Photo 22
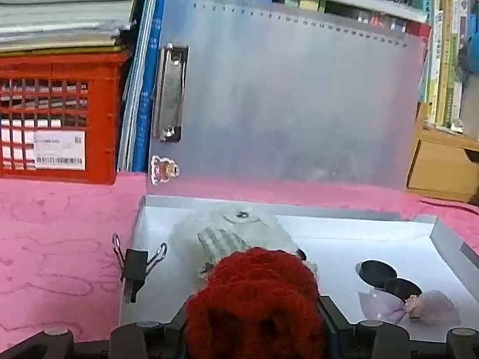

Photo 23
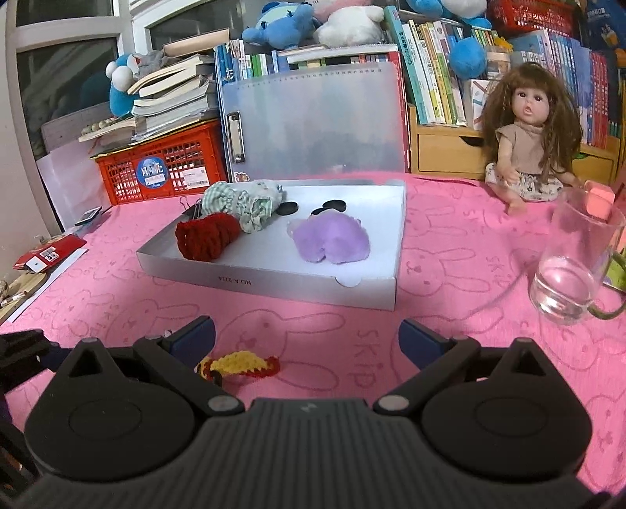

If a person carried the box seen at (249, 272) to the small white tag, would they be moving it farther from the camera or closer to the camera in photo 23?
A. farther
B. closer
A. farther

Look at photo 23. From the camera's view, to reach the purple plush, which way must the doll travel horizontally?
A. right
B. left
B. left

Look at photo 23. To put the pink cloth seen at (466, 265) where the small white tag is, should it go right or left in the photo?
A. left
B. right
A. left

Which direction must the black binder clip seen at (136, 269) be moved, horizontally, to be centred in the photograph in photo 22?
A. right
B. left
A. right

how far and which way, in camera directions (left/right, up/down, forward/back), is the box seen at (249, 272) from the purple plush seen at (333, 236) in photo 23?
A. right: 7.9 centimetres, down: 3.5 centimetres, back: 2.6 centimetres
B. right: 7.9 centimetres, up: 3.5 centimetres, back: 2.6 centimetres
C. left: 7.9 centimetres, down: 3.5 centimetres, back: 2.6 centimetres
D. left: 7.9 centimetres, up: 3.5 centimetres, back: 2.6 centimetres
C. left: 7.9 centimetres, down: 3.5 centimetres, back: 2.6 centimetres

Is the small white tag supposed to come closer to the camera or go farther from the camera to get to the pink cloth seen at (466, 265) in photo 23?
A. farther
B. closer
B. closer

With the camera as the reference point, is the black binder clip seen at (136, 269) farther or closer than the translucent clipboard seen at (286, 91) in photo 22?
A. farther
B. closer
B. closer

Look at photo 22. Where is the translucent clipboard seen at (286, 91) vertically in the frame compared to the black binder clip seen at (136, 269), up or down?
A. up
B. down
A. up

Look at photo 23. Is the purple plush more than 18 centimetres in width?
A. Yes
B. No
B. No

